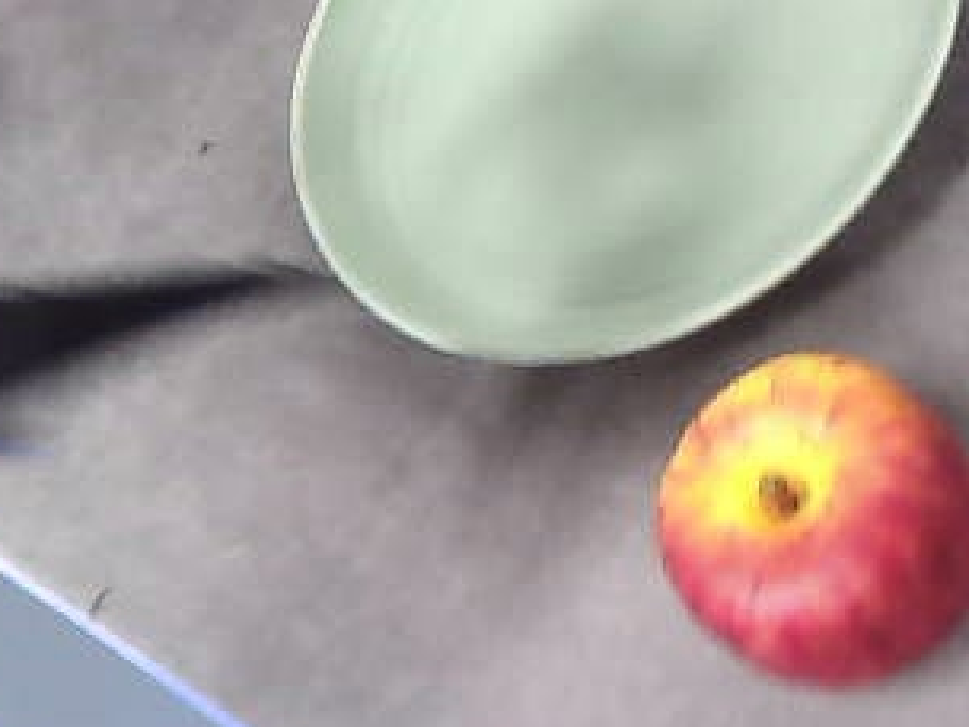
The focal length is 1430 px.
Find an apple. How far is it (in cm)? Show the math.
Location: (820, 511)
Endpoints: (695, 416), (952, 626)
Size in the image = √((952 - 695)² + (626 - 416)²) = 332 px
Physical size ≈ 7.1 cm
Depth = focal length · physical size / size in the image = 1430 · 7.1 / 332 = 30.6 cm
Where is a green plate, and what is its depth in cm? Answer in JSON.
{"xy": [629, 39], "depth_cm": 43.1}
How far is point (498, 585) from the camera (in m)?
0.394
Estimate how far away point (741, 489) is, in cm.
30.9
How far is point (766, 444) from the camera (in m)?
0.307
